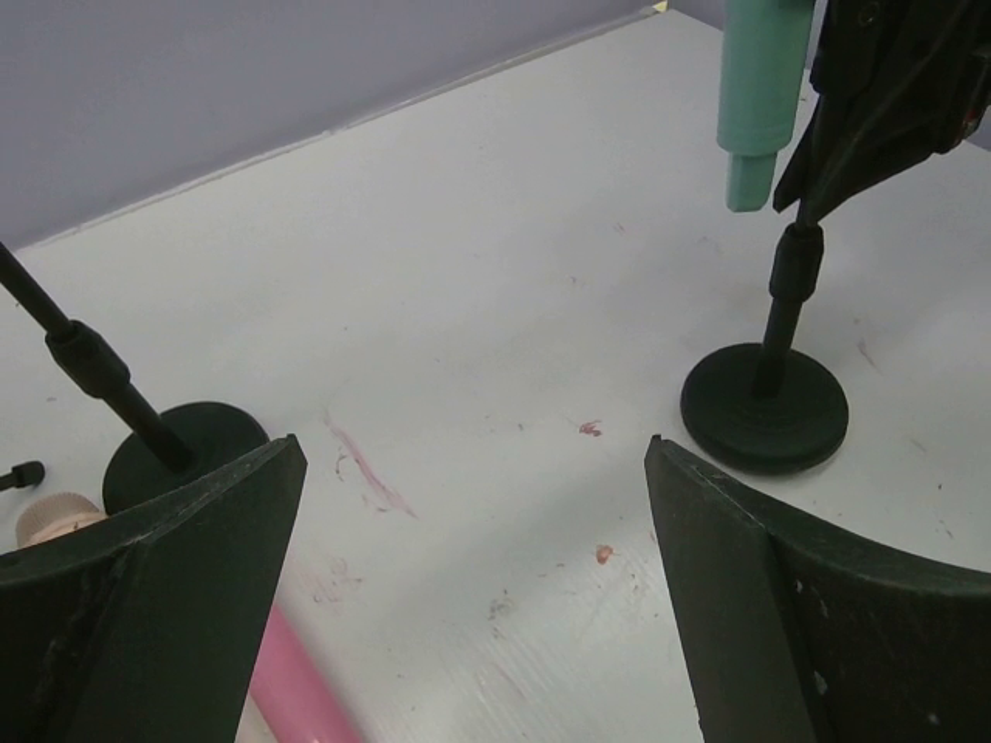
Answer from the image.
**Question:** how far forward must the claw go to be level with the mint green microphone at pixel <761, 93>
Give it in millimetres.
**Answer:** Looks like 170 millimetres.

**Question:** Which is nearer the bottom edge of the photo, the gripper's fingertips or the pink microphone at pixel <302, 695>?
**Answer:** The pink microphone at pixel <302, 695> is closer to the bottom edge than the gripper's fingertips.

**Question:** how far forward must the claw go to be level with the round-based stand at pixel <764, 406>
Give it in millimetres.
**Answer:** Looks like 176 millimetres.

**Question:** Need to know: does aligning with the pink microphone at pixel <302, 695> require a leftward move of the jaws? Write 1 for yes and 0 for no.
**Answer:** 1

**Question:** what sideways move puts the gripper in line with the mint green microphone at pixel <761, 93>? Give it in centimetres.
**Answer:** It comes to 11.5 centimetres right.

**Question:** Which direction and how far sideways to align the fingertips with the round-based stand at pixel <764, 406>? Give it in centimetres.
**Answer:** That's 19.3 centimetres right.

